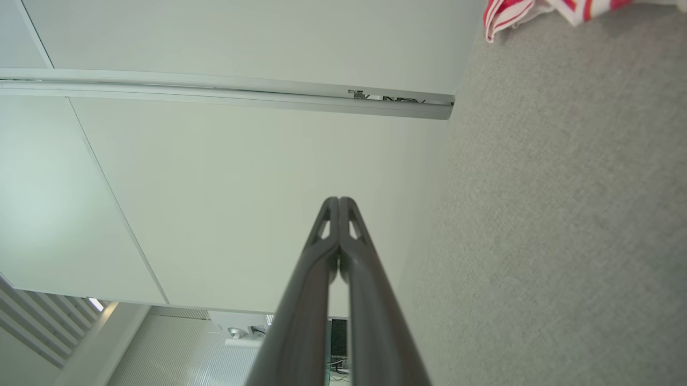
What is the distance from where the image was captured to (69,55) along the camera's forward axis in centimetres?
59.9

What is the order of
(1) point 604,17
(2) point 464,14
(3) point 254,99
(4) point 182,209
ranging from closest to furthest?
1. (1) point 604,17
2. (2) point 464,14
3. (3) point 254,99
4. (4) point 182,209

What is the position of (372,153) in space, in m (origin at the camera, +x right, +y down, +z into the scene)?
(0.088, -0.099, 0.732)

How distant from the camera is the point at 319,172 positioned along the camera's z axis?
776 millimetres

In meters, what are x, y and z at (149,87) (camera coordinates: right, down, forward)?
(-0.481, -0.254, 0.646)

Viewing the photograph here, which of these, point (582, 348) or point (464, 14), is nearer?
point (582, 348)

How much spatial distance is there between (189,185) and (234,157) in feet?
0.643

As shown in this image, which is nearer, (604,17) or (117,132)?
(604,17)

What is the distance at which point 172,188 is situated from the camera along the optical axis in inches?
32.40

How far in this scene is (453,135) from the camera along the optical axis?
36.1cm

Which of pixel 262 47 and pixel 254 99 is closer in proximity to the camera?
pixel 262 47

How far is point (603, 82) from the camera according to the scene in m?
0.143

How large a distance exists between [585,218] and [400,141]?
1.903 ft

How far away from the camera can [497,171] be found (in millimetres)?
237

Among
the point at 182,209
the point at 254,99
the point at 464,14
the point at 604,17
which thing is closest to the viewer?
the point at 604,17

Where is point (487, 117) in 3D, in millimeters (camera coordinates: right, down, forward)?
(149, -72, 266)

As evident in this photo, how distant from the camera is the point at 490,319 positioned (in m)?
0.228

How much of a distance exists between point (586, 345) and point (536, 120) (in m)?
0.152

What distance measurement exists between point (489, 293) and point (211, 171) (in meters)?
0.771

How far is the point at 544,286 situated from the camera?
17.5cm

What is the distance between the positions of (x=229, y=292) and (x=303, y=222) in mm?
569

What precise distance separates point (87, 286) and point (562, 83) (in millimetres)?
1707

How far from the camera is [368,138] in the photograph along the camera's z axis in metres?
0.706
